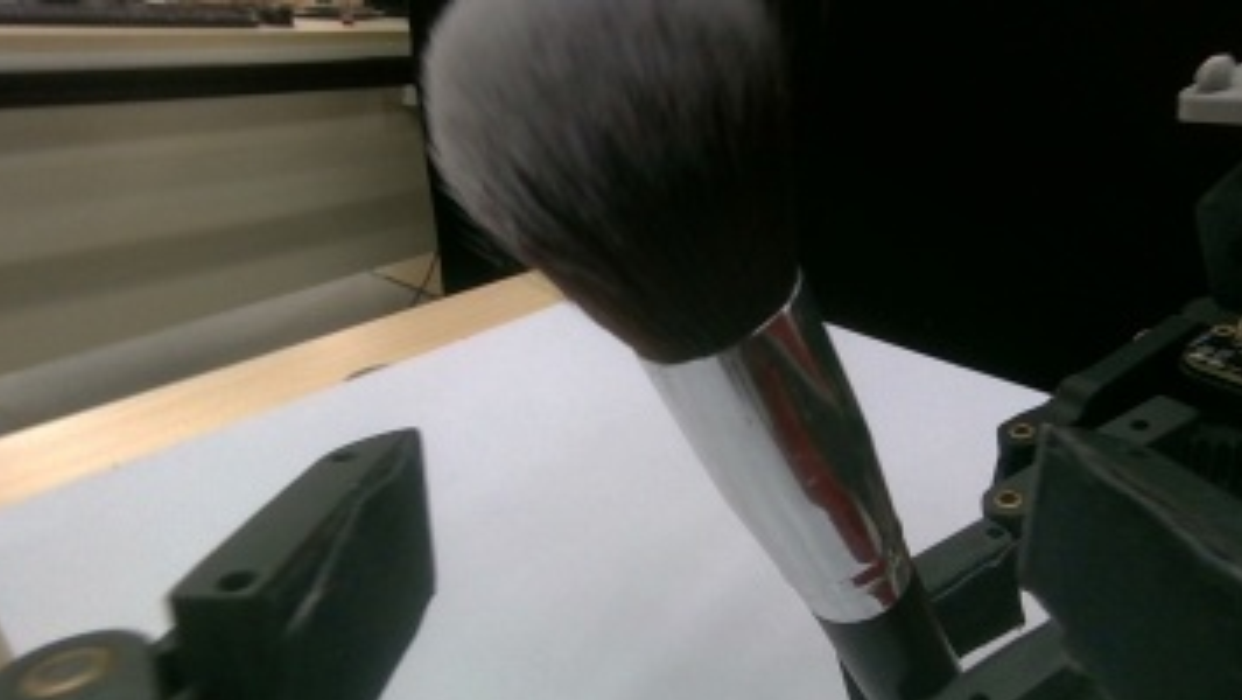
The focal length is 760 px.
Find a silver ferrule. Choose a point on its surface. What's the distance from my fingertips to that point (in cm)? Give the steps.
Where the fingertips would meet: pixel (720, 470), depth ≈ 11.4 cm
Silver ferrule: pixel (760, 400), depth ≈ 8.7 cm
Ahead = object depth − fingertip depth = 8.7 − 11.4 = -2.7 cm
Right of the fingertips ≈ 0.3 cm
Down from the fingertips ≈ -1.0 cm
Straight-line distance = √(ahead² + right² + down²) = √((-2.7)² + 0.3² + (-1.0)²) = 2.9 cm
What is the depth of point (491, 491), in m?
0.347
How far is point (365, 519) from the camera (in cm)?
7.8
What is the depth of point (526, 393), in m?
0.425
